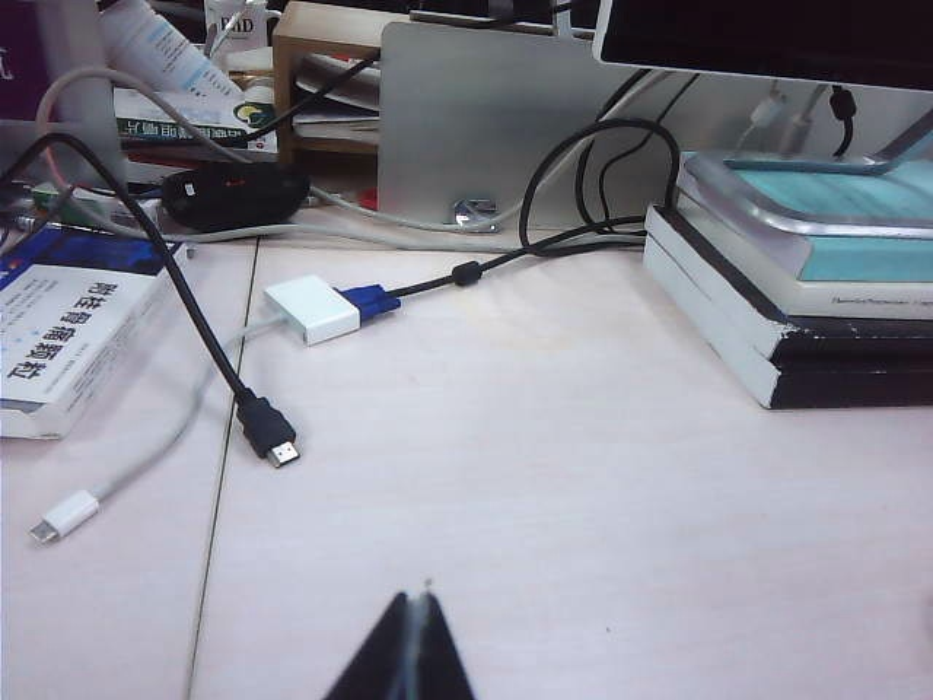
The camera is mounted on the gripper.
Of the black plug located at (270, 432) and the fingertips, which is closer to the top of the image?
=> The black plug located at (270, 432)
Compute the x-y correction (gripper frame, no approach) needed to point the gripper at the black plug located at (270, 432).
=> Left by 9.8 centimetres, down by 11.9 centimetres
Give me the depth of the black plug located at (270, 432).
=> 33.6 centimetres
